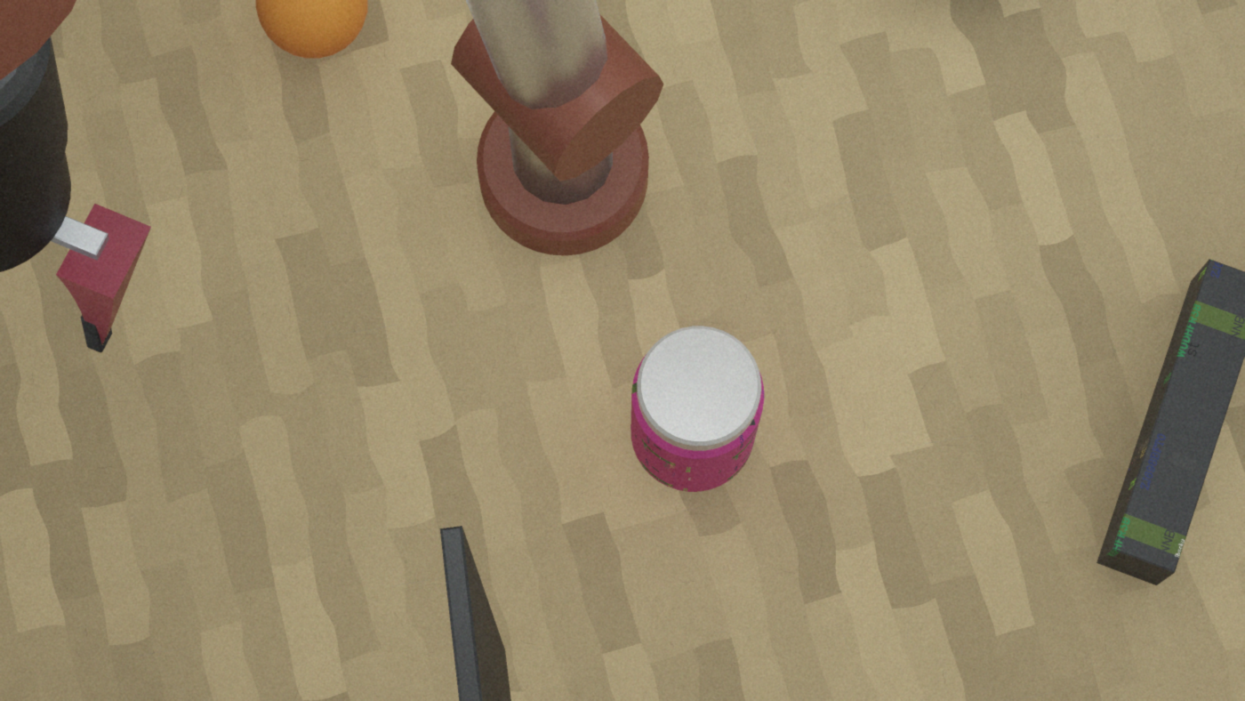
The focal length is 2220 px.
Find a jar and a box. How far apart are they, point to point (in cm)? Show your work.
Jar: pixel (695, 408), depth ≈ 116.5 cm
Box: pixel (1180, 428), depth ≈ 123.2 cm
Gap across the image ≈ 27.2 cm
Depth gap = 123.2 − 116.5 = 6.7 cm
Distance = √(gap across the image² + depth gap²) = √(27.2² + 6.7²) = 28.0 cm
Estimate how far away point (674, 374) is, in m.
1.170
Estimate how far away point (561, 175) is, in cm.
115.9
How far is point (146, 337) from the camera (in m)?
1.289
